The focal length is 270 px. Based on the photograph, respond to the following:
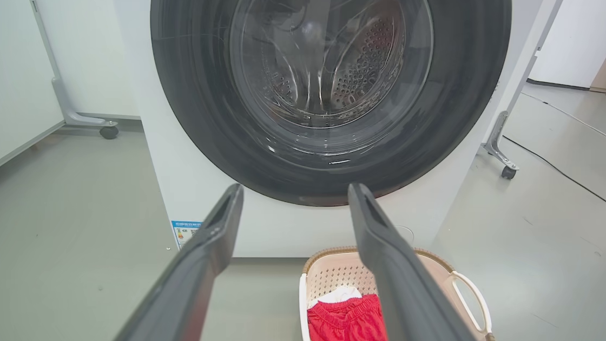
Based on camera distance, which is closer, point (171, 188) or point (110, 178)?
point (171, 188)

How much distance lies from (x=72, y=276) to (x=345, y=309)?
613mm

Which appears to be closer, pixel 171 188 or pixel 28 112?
pixel 171 188

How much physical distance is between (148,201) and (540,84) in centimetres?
352.7

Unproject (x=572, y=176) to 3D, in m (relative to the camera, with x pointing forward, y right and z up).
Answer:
(1.145, 1.188, -0.023)

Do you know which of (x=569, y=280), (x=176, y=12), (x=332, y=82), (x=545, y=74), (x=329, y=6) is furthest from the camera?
(x=545, y=74)

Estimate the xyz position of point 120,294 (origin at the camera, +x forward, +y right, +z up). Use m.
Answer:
(0.540, -0.396, -0.270)

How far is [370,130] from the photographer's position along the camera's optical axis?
0.469 meters

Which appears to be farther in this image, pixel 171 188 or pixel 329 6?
pixel 171 188

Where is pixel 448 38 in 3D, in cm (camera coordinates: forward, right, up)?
(37.7, 20.3, 18.5)

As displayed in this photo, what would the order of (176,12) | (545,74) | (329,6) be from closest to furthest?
(176,12)
(329,6)
(545,74)

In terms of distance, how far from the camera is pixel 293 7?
0.384 metres

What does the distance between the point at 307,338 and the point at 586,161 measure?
1.707m

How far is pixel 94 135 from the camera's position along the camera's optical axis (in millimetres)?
1103

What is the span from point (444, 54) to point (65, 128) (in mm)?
1454

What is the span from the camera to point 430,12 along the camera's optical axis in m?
0.369

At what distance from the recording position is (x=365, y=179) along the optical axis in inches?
18.50

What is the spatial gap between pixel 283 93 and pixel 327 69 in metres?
0.082

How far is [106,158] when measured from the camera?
0.959 meters

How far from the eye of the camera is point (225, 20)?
35.2 cm

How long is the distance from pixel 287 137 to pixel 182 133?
0.572 ft

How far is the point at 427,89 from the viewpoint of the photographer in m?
0.420

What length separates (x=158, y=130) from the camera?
43.0 cm
